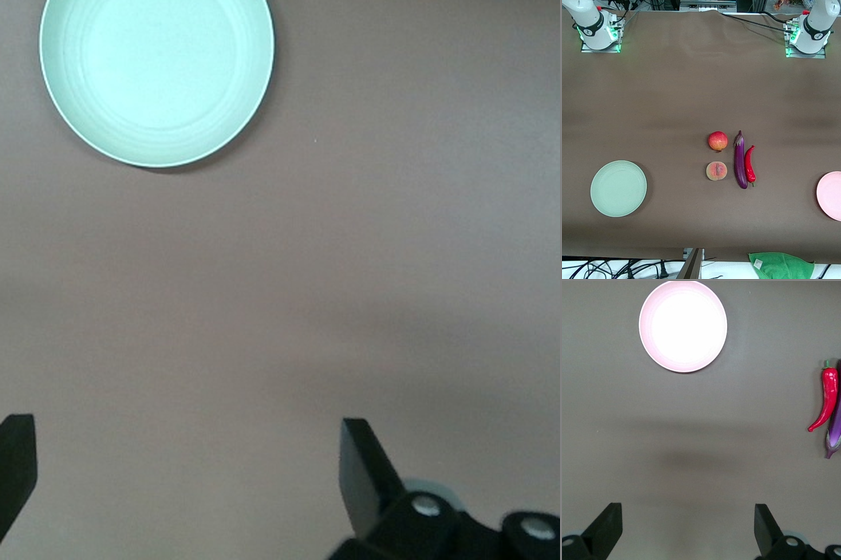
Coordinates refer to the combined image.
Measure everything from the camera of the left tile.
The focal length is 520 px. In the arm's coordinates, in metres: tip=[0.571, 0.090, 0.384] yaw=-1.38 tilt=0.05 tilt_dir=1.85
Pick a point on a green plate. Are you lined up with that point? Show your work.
Green plate: at (158, 45)
Spot straight below the gripper: (231, 253)
Offset right in the image: about -0.071 m
Offset up in the image: about 0.211 m
Image right, in the arm's axes = (cos(yaw), sin(yaw)) = (cos(-1.38), sin(-1.38)) = (0.190, -0.982)
Image up, in the arm's axes = (-sin(yaw), cos(yaw)) = (0.982, 0.190)
Move = offset right * image right + offset up * image up = -0.071 * (0.190, -0.982) + 0.211 * (0.982, 0.190) = (0.194, 0.110) m
New position = tip + move = (0.571, 0.090) + (0.194, 0.110) = (0.765, 0.200) m
Distance to move = sqrt(0.194^2 + 0.110^2) = 0.223 m
Lined up (within 0.02 m)? 0.223 >= 0.02, so no
